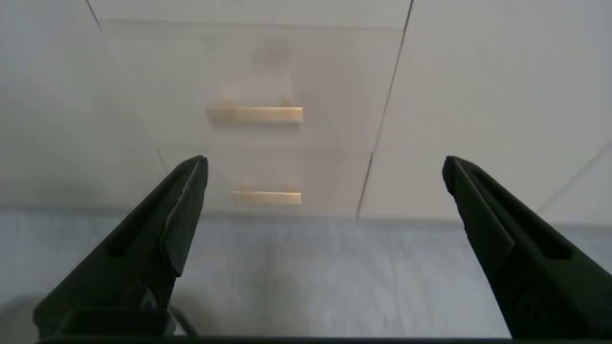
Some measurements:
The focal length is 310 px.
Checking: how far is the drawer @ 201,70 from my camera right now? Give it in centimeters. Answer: 45.6 cm
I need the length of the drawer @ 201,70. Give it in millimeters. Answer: 399 mm
